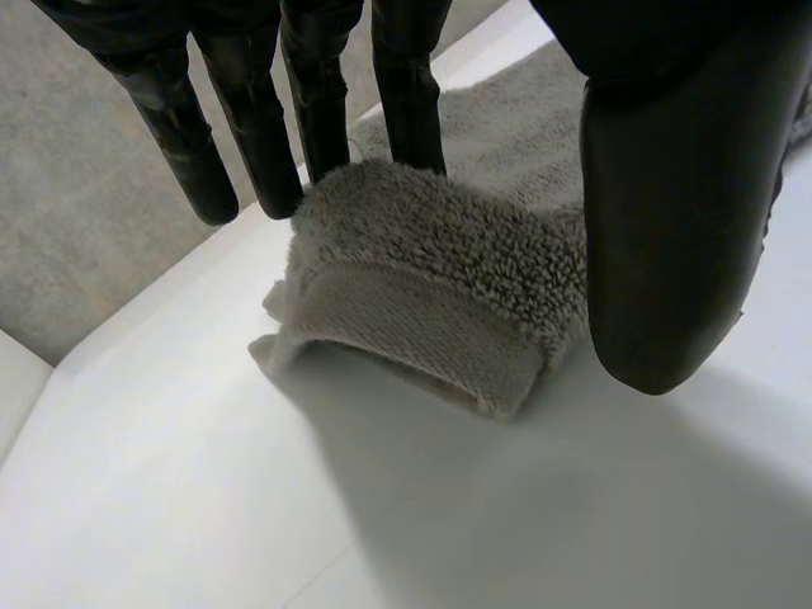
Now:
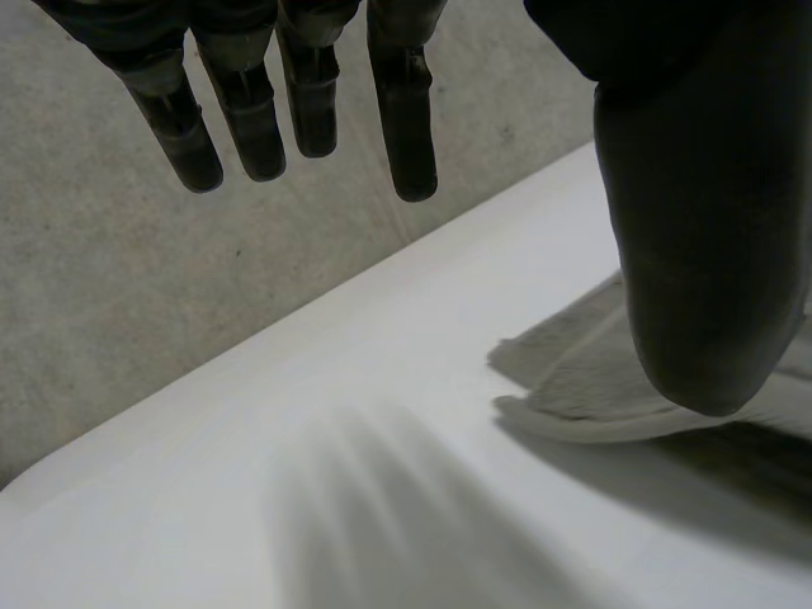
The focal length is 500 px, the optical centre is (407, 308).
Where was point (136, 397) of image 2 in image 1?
[160, 269]
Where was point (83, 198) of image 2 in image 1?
[51, 56]
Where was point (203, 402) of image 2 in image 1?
[224, 254]
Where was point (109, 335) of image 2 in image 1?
[119, 208]
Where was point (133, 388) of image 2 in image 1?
[155, 260]
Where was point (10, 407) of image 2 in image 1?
[42, 290]
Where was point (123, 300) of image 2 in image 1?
[124, 168]
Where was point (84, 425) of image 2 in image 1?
[116, 301]
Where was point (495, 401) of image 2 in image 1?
moved
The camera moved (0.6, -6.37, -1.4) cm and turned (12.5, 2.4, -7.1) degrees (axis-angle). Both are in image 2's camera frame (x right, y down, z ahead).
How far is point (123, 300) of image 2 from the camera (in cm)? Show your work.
Same point in image 1: (124, 168)
Lens distortion: small
With the camera's turn undone = (124, 168) rotated by (-12.5, -2.4, 7.1) degrees = (121, 244)
Parallax in y = 244 - 300 = -56 px
Pixels from centre = 244 - 308 = -64 px
Depth = (focal length * move down - pixels from centre * move ahead) / parallax = (500 * (-6.37) - (-64) * (-1.4)) / (-56) = (-3185 - 89.6) / (-56) = -3274.6 / (-56) = 58.5 cm
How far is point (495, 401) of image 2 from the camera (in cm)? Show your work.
Same point in image 1: it moved, so can't triangulate
Depth by eye ≈ 27.4 cm
